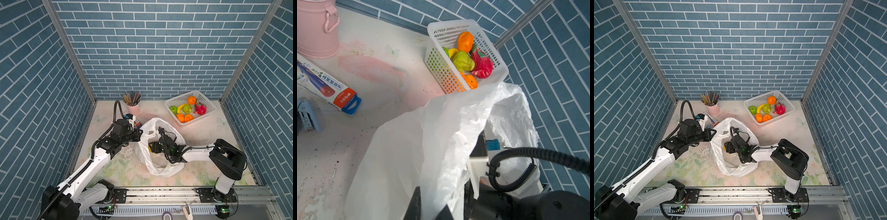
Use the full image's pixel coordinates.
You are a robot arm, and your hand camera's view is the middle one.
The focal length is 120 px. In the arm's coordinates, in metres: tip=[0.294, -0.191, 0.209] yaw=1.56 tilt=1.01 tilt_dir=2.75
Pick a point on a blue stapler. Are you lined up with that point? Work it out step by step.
Blue stapler: pixel (299, 117)
Where the gripper would land if lowered straight down: (427, 187)
Error right in the picture ≈ -0.151 m
Error up in the picture ≈ 0.100 m
Picture right, in the arm's axes = (cos(yaw), sin(yaw)) = (cos(1.56), sin(1.56)) = (0.011, 1.000)
Picture up, in the arm's axes = (-sin(yaw), cos(yaw)) = (-1.000, 0.011)
Move = error right · picture right + error up · picture up = -0.151 · (0.011, 1.000) + 0.100 · (-1.000, 0.011) = (-0.102, -0.150) m
Goal = tip + move = (0.294, -0.191) + (-0.102, -0.150) = (0.192, -0.341) m
Length of the move = √((-0.102)² + (-0.150)²) = 0.181 m
Lined up (within 0.02 m)? 0.181 ≥ 0.02, so no
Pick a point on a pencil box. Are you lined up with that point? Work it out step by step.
Pencil box: pixel (306, 74)
Where the gripper would land if lowered straight down: (427, 187)
Error right in the picture ≈ -0.165 m
Error up in the picture ≈ 0.184 m
Picture right, in the arm's axes = (cos(yaw), sin(yaw)) = (cos(1.56), sin(1.56)) = (0.011, 1.000)
Picture up, in the arm's axes = (-sin(yaw), cos(yaw)) = (-1.000, 0.011)
Move = error right · picture right + error up · picture up = -0.165 · (0.011, 1.000) + 0.184 · (-1.000, 0.011) = (-0.186, -0.163) m
Goal = tip + move = (0.294, -0.191) + (-0.186, -0.163) = (0.108, -0.354) m
Length of the move = √((-0.186)² + (-0.163)²) = 0.247 m
Lined up (within 0.02 m)? 0.247 ≥ 0.02, so no
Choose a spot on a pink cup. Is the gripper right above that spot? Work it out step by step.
Pink cup: pixel (308, 28)
Where the gripper would land if lowered straight down: (427, 187)
Error right in the picture ≈ -0.167 m
Error up in the picture ≈ 0.234 m
Picture right, in the arm's axes = (cos(yaw), sin(yaw)) = (cos(1.56), sin(1.56)) = (0.011, 1.000)
Picture up, in the arm's axes = (-sin(yaw), cos(yaw)) = (-1.000, 0.011)
Move = error right · picture right + error up · picture up = -0.167 · (0.011, 1.000) + 0.234 · (-1.000, 0.011) = (-0.236, -0.164) m
Goal = tip + move = (0.294, -0.191) + (-0.236, -0.164) = (0.058, -0.355) m
Length of the move = √((-0.236)² + (-0.164)²) = 0.287 m
Lined up (within 0.02 m)? 0.287 ≥ 0.02, so no
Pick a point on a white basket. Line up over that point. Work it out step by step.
White basket: pixel (445, 76)
Where the gripper would land if lowered straight down: (427, 187)
Error right in the picture ≈ 0.148 m
Error up in the picture ≈ 0.283 m
Picture right, in the arm's axes = (cos(yaw), sin(yaw)) = (cos(1.56), sin(1.56)) = (0.011, 1.000)
Picture up, in the arm's axes = (-sin(yaw), cos(yaw)) = (-1.000, 0.011)
Move = error right · picture right + error up · picture up = 0.148 · (0.011, 1.000) + 0.283 · (-1.000, 0.011) = (-0.281, 0.151) m
Goal = tip + move = (0.294, -0.191) + (-0.281, 0.151) = (0.013, -0.040) m
Length of the move = √((-0.281)² + 0.151²) = 0.319 m
Lined up before moving (within 0.02 m)? 0.319 ≥ 0.02, so no
